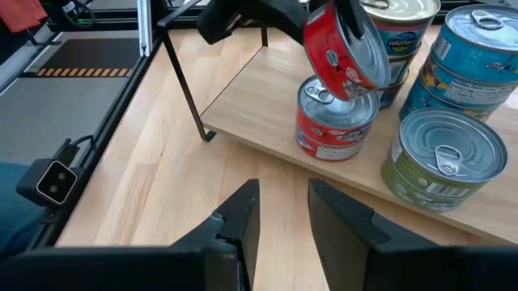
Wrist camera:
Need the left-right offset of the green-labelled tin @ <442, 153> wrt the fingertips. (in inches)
6.1 in right or so.
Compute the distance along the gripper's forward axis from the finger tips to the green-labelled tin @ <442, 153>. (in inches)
Looks like 4.7 in.
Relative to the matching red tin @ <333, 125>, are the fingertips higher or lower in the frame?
The fingertips are lower in the frame.
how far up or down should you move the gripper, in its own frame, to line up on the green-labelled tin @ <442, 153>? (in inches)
It's 1.3 in down in the gripper's frame.
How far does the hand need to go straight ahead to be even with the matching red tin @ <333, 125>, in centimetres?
15.3 cm ahead.
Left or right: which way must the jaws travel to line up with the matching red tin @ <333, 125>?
Right.
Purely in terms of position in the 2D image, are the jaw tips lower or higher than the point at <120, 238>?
The jaw tips are higher in the 2D image.
